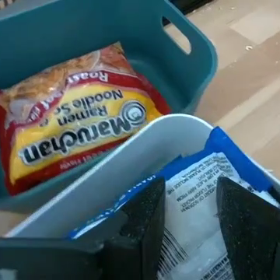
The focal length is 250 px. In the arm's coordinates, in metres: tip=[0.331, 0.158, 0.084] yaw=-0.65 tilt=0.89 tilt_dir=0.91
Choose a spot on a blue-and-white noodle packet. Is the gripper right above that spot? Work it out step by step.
Blue-and-white noodle packet: pixel (203, 186)
Where the gripper would land: (189, 186)
Error right in the image ≈ 0.005 m
Error up in the image ≈ -0.001 m
Image right, in the arm's axes = (cos(yaw), sin(yaw)) = (cos(-0.65), sin(-0.65)) = (0.796, -0.605)
Image up, in the arm's axes = (-sin(yaw), cos(yaw)) = (0.605, 0.796)
Move = error right × image right + error up × image up = 0.005 × (0.796, -0.605) + (-0.001) × (0.605, 0.796) = (0.003, -0.004) m
Goal = tip + move = (0.331, 0.158) + (0.003, -0.004) = (0.334, 0.154) m
Length of the move = √(0.003² + (-0.004)²) = 0.005 m
Lined up (within 0.02 m)? 0.005 < 0.02, so yes
